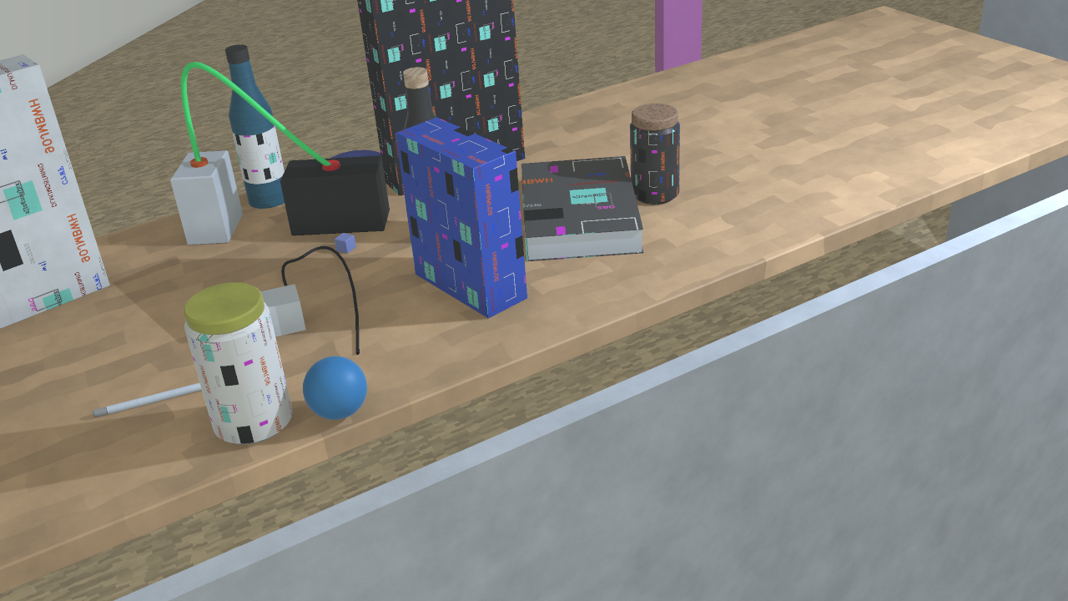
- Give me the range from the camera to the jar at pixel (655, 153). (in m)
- 1.47 m
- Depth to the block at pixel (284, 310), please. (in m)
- 1.28 m
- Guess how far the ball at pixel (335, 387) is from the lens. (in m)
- 1.11 m
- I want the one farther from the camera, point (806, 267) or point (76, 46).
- point (76, 46)
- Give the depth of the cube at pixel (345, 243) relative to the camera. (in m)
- 1.44 m
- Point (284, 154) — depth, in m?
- 3.41 m
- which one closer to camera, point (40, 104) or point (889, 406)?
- point (889, 406)
